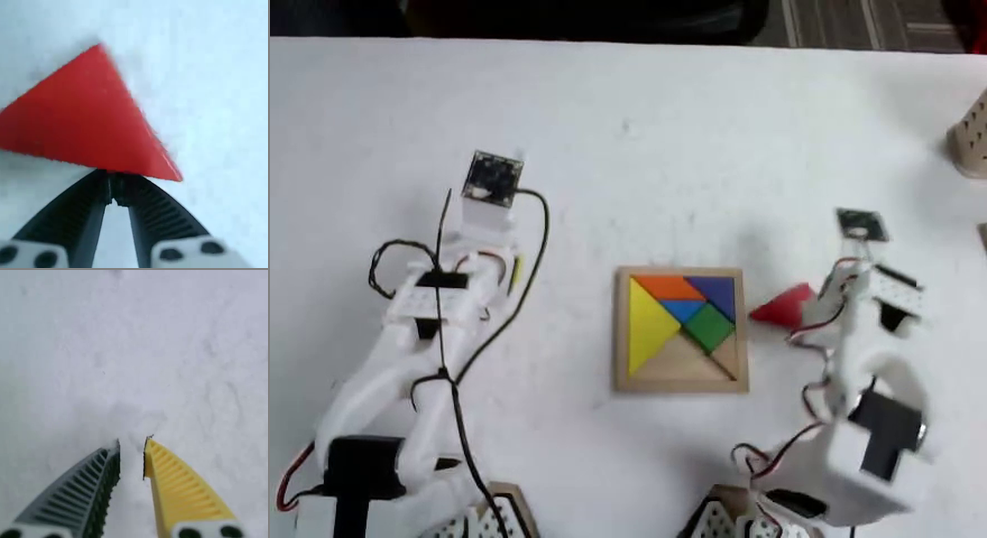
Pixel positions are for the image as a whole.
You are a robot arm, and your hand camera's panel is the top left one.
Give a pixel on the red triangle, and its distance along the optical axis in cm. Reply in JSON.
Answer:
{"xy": [77, 114], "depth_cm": 11.4}

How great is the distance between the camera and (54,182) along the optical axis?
130 millimetres

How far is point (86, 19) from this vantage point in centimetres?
10.4

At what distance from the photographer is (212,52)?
0.110 meters

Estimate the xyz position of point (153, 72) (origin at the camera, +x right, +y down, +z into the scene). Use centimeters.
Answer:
(0.9, -2.7, 11.2)

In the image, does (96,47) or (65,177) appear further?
(65,177)

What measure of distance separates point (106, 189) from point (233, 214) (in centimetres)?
7.4

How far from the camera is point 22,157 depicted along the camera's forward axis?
12.5 cm

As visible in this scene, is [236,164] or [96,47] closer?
[96,47]

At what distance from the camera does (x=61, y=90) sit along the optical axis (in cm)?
11.2

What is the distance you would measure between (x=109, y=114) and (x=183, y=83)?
0.120 feet

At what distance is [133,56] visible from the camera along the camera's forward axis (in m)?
0.109

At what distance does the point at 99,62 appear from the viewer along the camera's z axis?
108 millimetres

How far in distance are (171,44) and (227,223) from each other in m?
0.102

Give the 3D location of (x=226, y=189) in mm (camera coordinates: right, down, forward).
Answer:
(49, 29, 135)

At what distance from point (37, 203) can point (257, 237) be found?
12.6 centimetres

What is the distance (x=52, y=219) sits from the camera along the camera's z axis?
9.0 centimetres

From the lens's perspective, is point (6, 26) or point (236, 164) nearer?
point (6, 26)
